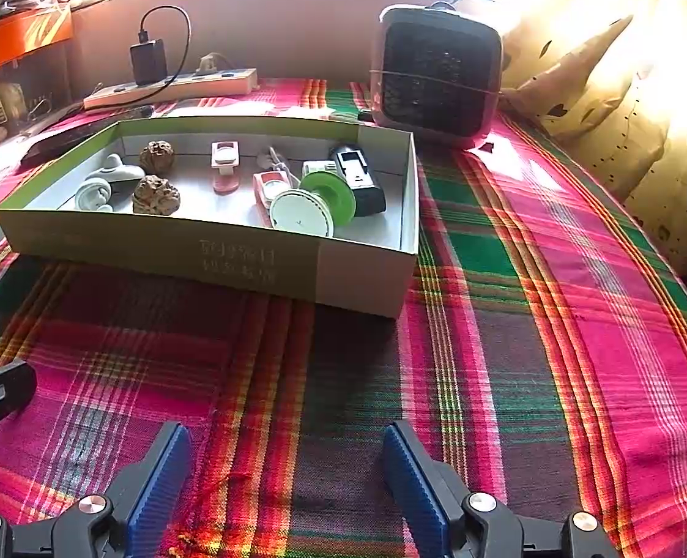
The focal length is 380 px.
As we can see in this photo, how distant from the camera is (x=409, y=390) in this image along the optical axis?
138 millimetres

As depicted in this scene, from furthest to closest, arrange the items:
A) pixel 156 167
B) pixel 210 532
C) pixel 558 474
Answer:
pixel 156 167, pixel 558 474, pixel 210 532

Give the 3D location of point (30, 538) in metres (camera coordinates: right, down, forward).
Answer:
(-0.063, 0.052, 0.043)

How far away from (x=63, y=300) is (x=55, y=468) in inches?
3.72

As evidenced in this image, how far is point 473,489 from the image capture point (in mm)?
110

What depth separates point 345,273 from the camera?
0.15 m

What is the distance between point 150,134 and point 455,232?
0.796 feet

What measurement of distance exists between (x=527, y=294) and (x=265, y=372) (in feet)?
0.47

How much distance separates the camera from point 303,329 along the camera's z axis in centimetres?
15.6

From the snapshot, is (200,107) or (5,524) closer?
(5,524)

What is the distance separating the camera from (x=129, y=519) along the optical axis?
5.6cm

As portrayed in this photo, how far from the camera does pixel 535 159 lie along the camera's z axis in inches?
14.76

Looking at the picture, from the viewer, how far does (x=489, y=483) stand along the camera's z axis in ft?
0.37

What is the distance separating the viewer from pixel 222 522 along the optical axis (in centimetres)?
9.3

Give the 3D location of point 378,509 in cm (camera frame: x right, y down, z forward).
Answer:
(1.4, 7.1, 10.2)

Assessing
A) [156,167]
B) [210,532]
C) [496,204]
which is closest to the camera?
[210,532]

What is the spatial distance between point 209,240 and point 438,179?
195mm

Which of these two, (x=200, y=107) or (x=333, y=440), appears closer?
(x=333, y=440)

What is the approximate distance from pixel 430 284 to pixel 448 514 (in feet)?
0.42

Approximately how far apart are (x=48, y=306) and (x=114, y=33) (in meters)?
0.64

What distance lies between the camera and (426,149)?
327 millimetres

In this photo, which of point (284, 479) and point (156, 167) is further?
point (156, 167)

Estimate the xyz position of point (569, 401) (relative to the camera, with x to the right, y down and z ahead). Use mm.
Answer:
(104, 49, 141)
